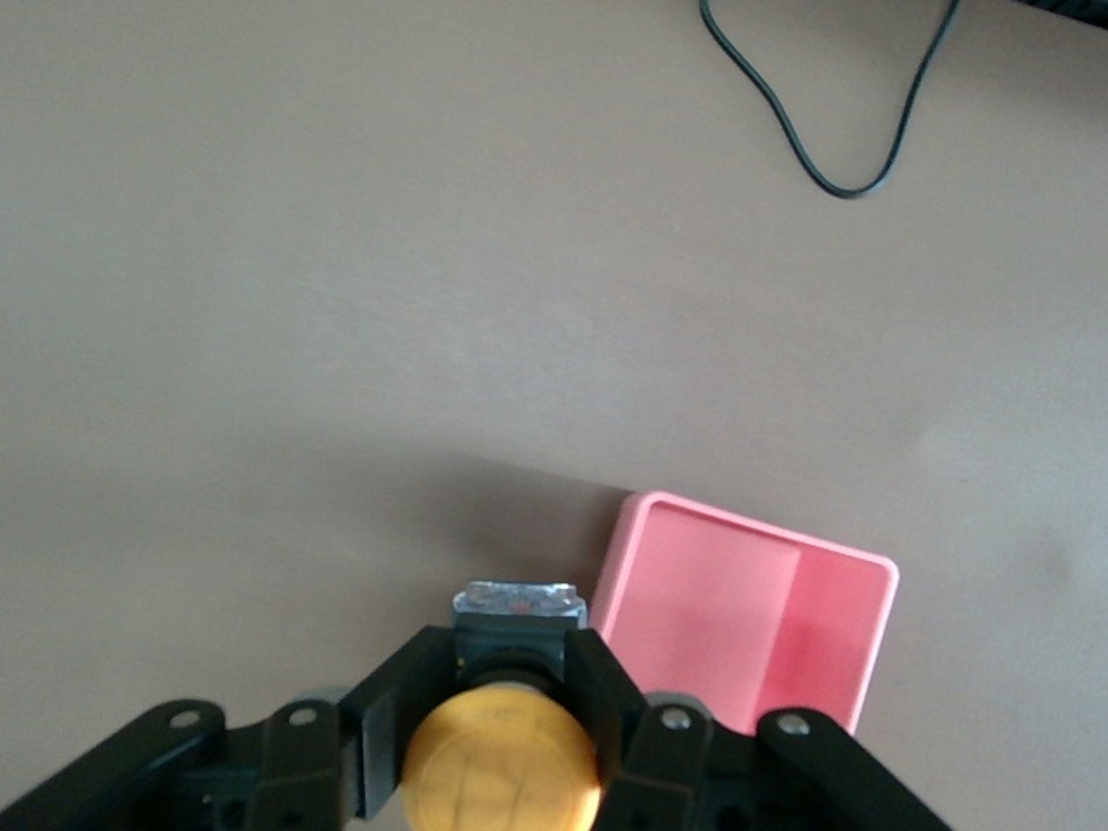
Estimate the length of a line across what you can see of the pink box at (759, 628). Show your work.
Physical span ≈ 11.8 cm
Opposite edges: (600, 581), (874, 662)
Apparent span = √((874 - 600)² + (662 - 581)²) = 286 px
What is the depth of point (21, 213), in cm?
30.7
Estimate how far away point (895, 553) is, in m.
0.337
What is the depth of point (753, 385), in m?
0.331
